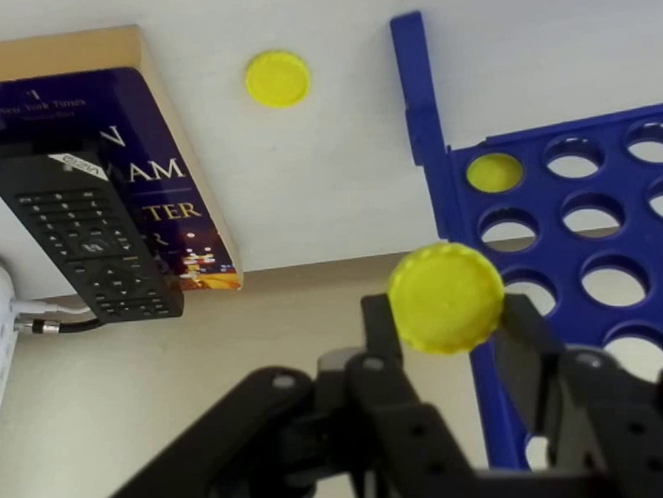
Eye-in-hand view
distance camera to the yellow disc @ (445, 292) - 16.5 cm
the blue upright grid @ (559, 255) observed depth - 24.0 cm
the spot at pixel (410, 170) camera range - 37.1 cm
